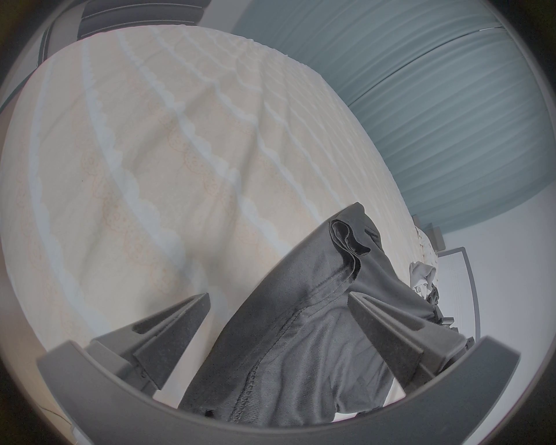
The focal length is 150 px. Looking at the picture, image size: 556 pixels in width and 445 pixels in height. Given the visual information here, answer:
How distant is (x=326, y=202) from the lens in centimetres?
21.8

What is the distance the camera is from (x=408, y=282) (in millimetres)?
447

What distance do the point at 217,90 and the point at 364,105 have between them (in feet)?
4.802

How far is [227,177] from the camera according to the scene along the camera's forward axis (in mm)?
130

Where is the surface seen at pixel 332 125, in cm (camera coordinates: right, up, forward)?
(16.7, 28.8, 38.5)

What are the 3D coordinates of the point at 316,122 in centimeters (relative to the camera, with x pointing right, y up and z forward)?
(9.3, 23.3, 30.7)

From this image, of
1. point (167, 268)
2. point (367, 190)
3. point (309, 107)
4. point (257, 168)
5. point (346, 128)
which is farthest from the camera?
point (346, 128)

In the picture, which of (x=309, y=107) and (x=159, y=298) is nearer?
(x=159, y=298)

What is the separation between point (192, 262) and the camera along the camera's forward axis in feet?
0.311

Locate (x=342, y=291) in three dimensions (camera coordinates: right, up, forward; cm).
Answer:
(8.1, -8.6, 16.6)

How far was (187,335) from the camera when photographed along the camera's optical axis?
2.42 inches

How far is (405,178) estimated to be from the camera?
1.153m

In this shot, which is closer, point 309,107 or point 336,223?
point 336,223

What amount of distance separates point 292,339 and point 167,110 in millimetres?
251

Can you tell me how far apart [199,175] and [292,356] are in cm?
18.2

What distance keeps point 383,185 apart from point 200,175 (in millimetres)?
691

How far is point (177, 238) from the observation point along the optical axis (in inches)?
3.67

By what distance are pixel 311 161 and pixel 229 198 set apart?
0.162 metres

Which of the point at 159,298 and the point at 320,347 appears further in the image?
the point at 320,347

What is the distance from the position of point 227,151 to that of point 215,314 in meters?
0.145

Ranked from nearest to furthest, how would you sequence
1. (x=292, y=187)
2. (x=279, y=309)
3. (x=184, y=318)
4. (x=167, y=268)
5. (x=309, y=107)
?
(x=184, y=318)
(x=167, y=268)
(x=279, y=309)
(x=292, y=187)
(x=309, y=107)

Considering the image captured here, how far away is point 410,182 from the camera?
3.742 feet

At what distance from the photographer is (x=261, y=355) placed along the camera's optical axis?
3.65 inches
